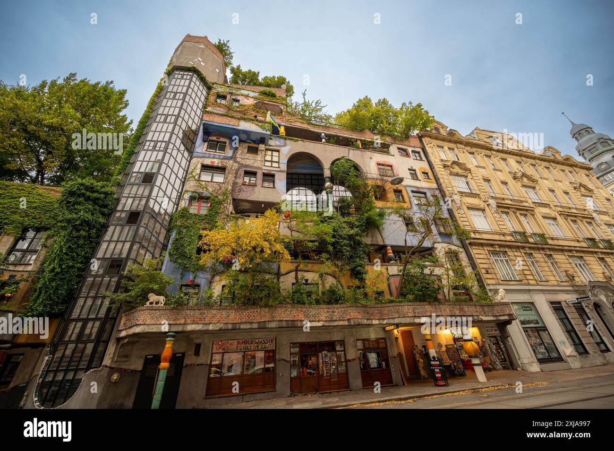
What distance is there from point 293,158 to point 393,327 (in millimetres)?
16886

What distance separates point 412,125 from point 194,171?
23.6 m

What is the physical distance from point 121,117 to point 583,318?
41.0 m

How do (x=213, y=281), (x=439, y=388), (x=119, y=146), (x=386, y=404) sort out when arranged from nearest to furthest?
(x=386, y=404) < (x=439, y=388) < (x=213, y=281) < (x=119, y=146)

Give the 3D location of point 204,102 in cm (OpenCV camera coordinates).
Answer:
(-993, -1185, 2414)

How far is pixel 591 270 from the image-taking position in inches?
873

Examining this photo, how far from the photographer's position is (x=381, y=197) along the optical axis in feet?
77.4

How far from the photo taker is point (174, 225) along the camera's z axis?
1656 cm

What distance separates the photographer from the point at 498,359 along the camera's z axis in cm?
1750

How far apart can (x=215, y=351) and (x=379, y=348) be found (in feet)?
33.1

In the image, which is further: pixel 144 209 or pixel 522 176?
pixel 522 176

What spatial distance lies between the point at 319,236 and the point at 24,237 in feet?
56.3

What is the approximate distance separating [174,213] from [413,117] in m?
26.4

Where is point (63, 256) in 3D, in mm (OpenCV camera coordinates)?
(-12784, 1621, 13086)

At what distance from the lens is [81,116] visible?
64.6 feet

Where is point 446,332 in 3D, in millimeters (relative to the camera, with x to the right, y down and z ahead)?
(9696, 7457, 17406)

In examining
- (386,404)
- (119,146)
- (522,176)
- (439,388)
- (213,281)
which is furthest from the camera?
(522,176)

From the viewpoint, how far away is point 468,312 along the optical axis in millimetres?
15164

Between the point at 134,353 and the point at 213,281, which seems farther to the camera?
the point at 213,281

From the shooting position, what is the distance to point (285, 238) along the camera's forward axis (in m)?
14.6

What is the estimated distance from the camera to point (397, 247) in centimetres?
2045

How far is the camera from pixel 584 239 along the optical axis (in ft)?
79.8

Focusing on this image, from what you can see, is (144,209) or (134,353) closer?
(134,353)
